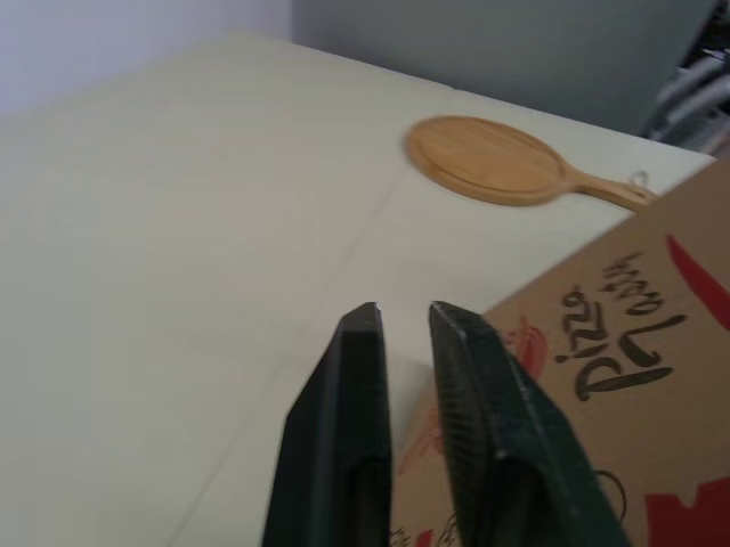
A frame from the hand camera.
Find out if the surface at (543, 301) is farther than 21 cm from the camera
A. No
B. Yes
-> A
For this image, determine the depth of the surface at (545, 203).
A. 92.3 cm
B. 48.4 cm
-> B
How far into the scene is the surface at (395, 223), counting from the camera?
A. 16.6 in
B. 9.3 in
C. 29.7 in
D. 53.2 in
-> A
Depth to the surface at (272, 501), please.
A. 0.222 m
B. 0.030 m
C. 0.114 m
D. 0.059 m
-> D
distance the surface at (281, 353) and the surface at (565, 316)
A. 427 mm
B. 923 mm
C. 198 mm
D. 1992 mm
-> C
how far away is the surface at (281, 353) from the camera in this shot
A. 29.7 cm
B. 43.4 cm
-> A
